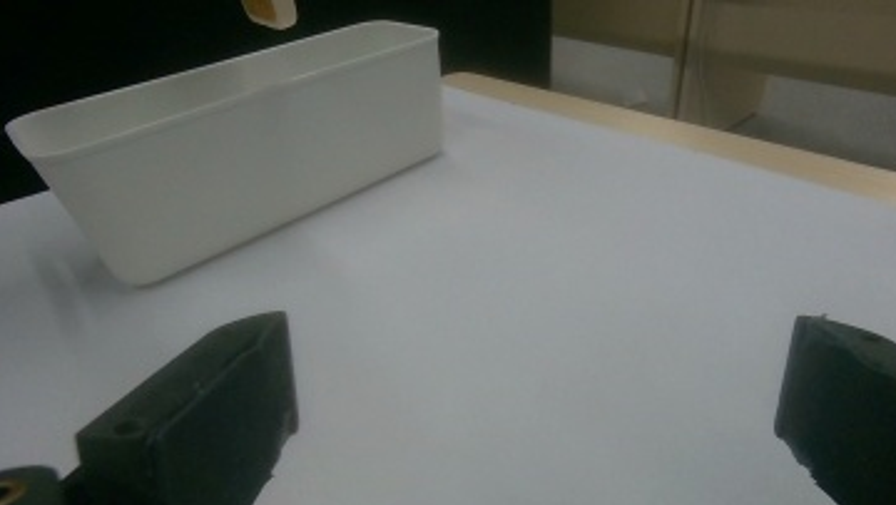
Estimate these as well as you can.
**How far off is the white bin from whoever took this picture? Reply in plain English.**
317 mm or so.

**how big is the white bin lengthwise
Reply in plain English.**
Roughly 254 mm at its longest.

